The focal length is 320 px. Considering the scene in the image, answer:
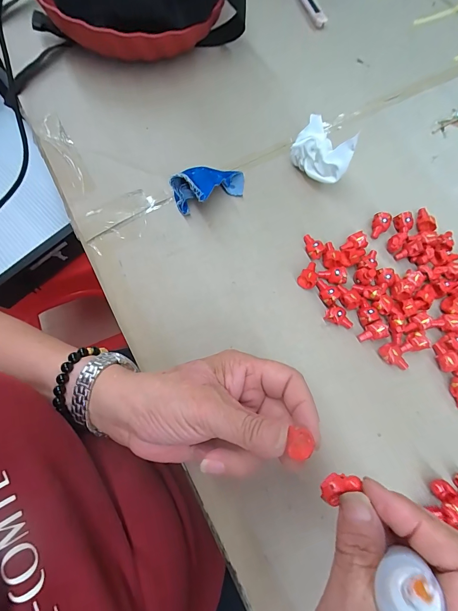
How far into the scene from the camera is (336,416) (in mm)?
268

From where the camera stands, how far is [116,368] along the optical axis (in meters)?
0.228

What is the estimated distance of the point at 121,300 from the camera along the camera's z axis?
31.0 centimetres

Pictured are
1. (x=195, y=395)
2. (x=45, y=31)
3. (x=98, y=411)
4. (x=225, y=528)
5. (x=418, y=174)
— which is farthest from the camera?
(x=45, y=31)

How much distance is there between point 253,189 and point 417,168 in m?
0.181

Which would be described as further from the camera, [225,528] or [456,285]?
[456,285]

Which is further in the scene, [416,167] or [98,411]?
[416,167]

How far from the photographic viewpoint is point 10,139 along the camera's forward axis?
61.7cm

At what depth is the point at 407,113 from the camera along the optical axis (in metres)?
0.373

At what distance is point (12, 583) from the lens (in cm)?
14.3

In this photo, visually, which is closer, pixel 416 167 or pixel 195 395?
pixel 195 395

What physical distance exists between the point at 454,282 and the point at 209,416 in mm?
267

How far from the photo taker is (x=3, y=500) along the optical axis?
0.513 feet

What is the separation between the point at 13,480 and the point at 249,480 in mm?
169

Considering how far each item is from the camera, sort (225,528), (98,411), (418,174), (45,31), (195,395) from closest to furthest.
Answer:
(195,395)
(98,411)
(225,528)
(418,174)
(45,31)

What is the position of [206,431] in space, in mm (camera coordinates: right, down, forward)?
(-13, 74, 189)

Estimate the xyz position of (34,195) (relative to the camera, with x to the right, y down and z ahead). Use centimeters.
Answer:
(-34.8, -19.7, 57.5)

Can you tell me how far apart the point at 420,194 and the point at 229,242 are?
0.683 feet

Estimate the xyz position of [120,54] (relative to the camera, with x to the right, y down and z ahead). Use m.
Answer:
(-0.125, -0.290, 0.371)

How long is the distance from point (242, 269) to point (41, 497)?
226 mm

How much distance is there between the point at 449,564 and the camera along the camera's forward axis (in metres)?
0.122

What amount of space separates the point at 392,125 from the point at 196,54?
257mm

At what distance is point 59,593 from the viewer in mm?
150
